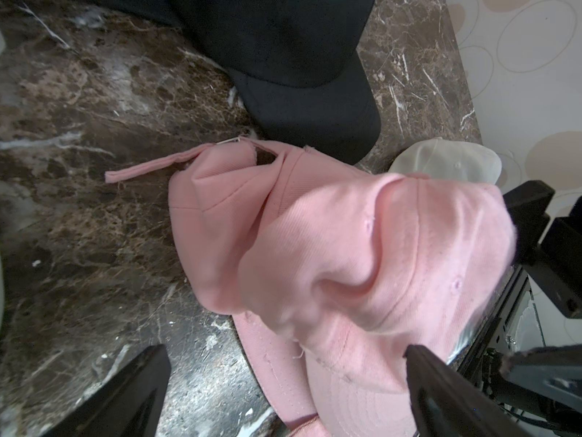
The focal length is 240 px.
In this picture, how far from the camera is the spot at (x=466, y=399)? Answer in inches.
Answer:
2.7 inches, roughly.
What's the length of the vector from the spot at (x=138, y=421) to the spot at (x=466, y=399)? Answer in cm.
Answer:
Close to 10.0 centimetres.
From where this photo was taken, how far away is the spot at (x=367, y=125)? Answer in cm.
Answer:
25.7 centimetres from the camera.
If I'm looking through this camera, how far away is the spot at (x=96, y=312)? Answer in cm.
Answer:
About 13.3 centimetres.
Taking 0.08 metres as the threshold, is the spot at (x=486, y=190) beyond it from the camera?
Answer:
Yes
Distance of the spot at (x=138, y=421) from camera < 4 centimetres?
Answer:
No
